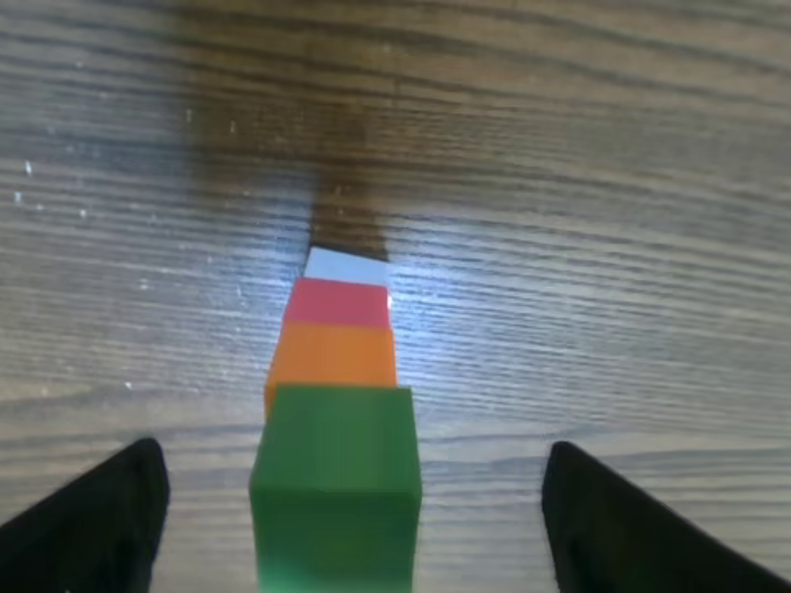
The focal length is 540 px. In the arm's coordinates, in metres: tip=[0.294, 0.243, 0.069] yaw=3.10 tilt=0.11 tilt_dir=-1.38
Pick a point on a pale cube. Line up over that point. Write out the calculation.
Pale cube: at (348, 266)
Spot straight below the gripper: (355, 467)
Offset right in the picture ≈ -0.005 m
Offset up in the picture ≈ 0.012 m
Picture right, in the arm's axes = (cos(yaw), sin(yaw)) = (cos(3.10), sin(3.10)) = (-0.999, 0.042)
Picture up, in the arm's axes = (-sin(yaw), cos(yaw)) = (-0.042, -0.999)
Move = offset right · picture right + offset up · picture up = -0.005 · (-0.999, 0.042) + 0.012 · (-0.042, -0.999) = (0.004, -0.012) m
Target = tip + move = (0.294, 0.243) + (0.004, -0.012) = (0.298, 0.231) m
Length of the move = √(0.004² + (-0.012)²) = 0.013 m
Already lined up (within 0.02 m)? 0.013 < 0.02, so yes
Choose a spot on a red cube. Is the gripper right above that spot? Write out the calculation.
Red cube: at (341, 305)
Spot straight below the gripper: (355, 467)
Offset right in the picture ≈ -0.006 m
Offset up in the picture ≈ 0.013 m
Picture right, in the arm's axes = (cos(yaw), sin(yaw)) = (cos(3.10), sin(3.10)) = (-0.999, 0.042)
Picture up, in the arm's axes = (-sin(yaw), cos(yaw)) = (-0.042, -0.999)
Move = offset right · picture right + offset up · picture up = -0.006 · (-0.999, 0.042) + 0.013 · (-0.042, -0.999) = (0.005, -0.013) m
Target = tip + move = (0.294, 0.243) + (0.005, -0.013) = (0.299, 0.230) m
Length of the move = √(0.005² + (-0.013)²) = 0.014 m
Lined up (within 0.02 m)? 0.014 < 0.02, so yes
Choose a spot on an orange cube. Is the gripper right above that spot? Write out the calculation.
Orange cube: at (336, 354)
Spot straight below the gripper: (355, 467)
Offset right in the picture ≈ -0.005 m
Offset up in the picture ≈ 0.010 m
Picture right, in the arm's axes = (cos(yaw), sin(yaw)) = (cos(3.10), sin(3.10)) = (-0.999, 0.042)
Picture up, in the arm's axes = (-sin(yaw), cos(yaw)) = (-0.042, -0.999)
Move = offset right · picture right + offset up · picture up = -0.005 · (-0.999, 0.042) + 0.010 · (-0.042, -0.999) = (0.005, -0.010) m
Target = tip + move = (0.294, 0.243) + (0.005, -0.010) = (0.299, 0.233) m
Length of the move = √(0.005² + (-0.010)²) = 0.011 m
Lined up (within 0.02 m)? 0.011 < 0.02, so yes
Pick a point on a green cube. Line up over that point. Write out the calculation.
Green cube: at (336, 470)
Spot straight below the gripper: (355, 467)
Offset right in the picture ≈ -0.003 m
Offset up in the picture ≈ 0.006 m
Picture right, in the arm's axes = (cos(yaw), sin(yaw)) = (cos(3.10), sin(3.10)) = (-0.999, 0.042)
Picture up, in the arm's axes = (-sin(yaw), cos(yaw)) = (-0.042, -0.999)
Move = offset right · picture right + offset up · picture up = -0.003 · (-0.999, 0.042) + 0.006 · (-0.042, -0.999) = (0.003, -0.006) m
Target = tip + move = (0.294, 0.243) + (0.003, -0.006) = (0.297, 0.237) m
Length of the move = √(0.003² + (-0.006)²) = 0.007 m
Already lined up (within 0.02 m)? 0.007 < 0.02, so yes
